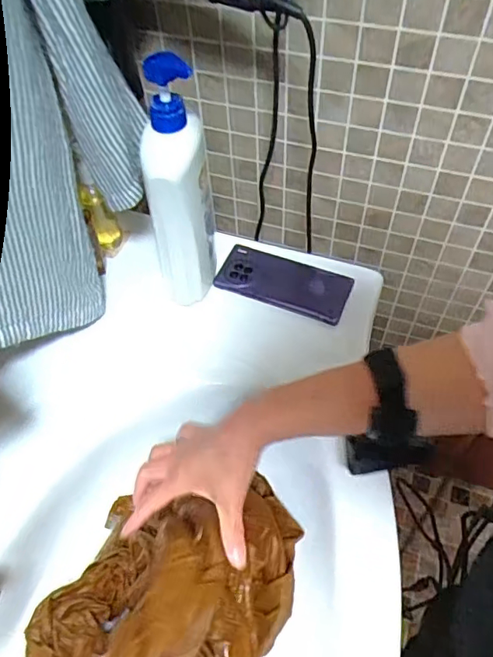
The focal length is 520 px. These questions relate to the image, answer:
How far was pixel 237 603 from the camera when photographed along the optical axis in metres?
0.463

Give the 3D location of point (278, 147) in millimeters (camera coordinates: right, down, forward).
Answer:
(45, -255, 730)

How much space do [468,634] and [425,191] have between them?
21.20 inches

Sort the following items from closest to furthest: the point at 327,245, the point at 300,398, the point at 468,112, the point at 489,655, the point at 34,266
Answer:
1. the point at 489,655
2. the point at 300,398
3. the point at 34,266
4. the point at 468,112
5. the point at 327,245

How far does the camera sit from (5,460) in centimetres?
56.4

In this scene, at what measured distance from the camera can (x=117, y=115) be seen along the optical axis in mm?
521

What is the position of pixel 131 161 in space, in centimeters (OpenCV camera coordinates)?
(-12.3, -17.9, 56.0)

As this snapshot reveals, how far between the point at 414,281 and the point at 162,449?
53.6 cm

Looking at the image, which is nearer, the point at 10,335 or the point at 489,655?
the point at 489,655

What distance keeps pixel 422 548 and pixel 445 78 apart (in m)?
0.595

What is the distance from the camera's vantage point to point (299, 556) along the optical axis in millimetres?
520

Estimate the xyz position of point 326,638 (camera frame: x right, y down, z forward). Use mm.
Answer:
(74, 287, 481)

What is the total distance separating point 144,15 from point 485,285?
0.610 meters

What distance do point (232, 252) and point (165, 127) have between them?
23.5 cm

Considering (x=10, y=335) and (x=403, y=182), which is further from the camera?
(x=403, y=182)

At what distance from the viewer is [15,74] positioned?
42.9cm

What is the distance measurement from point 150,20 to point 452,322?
2.151 ft

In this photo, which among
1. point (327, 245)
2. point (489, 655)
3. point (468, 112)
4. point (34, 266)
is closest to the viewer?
point (489, 655)

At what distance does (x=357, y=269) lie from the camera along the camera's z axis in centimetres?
67.8

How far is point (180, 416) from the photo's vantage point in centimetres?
64.3

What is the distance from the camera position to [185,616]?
15.40 inches

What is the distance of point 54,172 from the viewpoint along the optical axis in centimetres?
50.0
